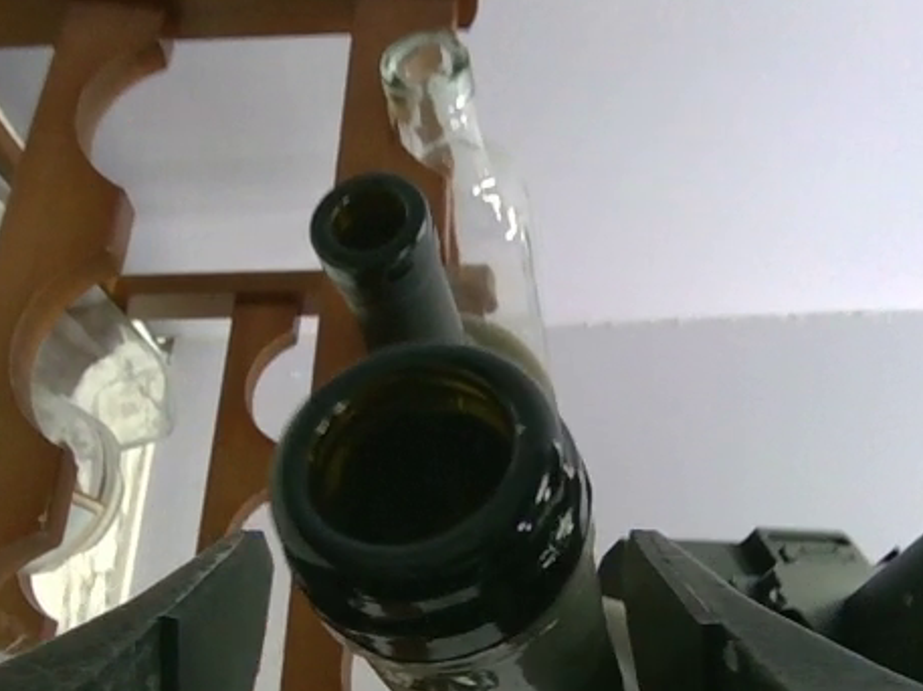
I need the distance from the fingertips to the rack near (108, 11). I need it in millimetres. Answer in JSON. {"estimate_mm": 286}
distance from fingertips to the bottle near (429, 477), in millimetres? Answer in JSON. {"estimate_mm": 51}
